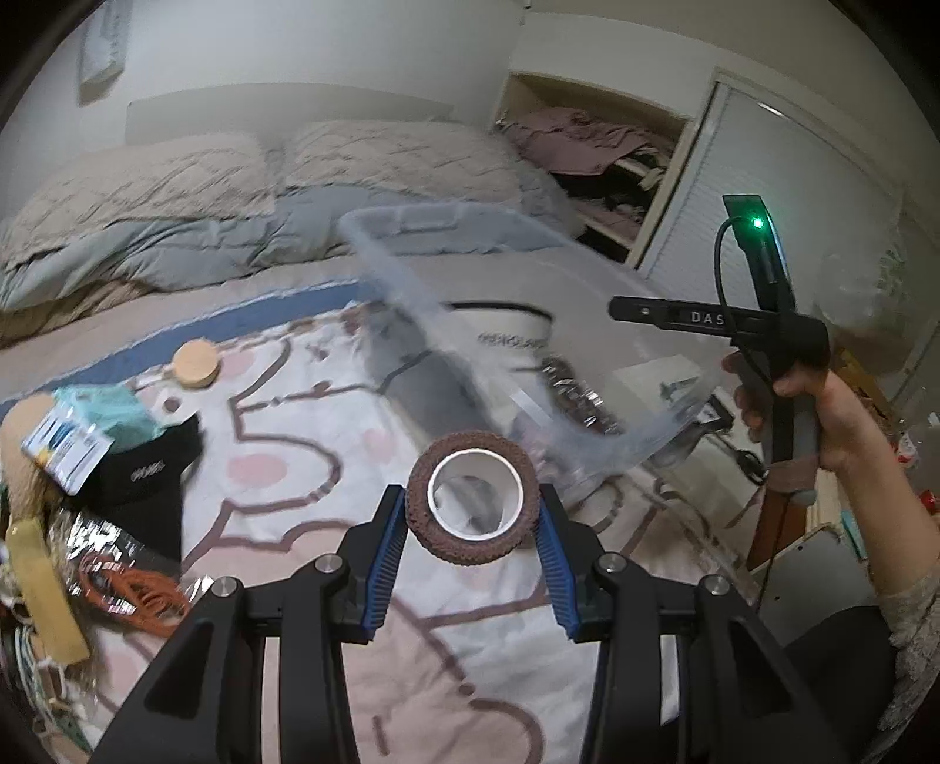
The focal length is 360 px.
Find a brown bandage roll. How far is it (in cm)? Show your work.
Position in the image: (455, 452)
Endpoints: (406, 498), (539, 498)
Apparent span = 539 - 406 = 133 px
Real span ≈ 4.3 cm
Distance = focal length × real span / apparent span = 360 × 4.3 / 133 = 11.6 cm
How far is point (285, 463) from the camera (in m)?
0.336
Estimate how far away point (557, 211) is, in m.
1.028
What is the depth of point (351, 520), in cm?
31.4
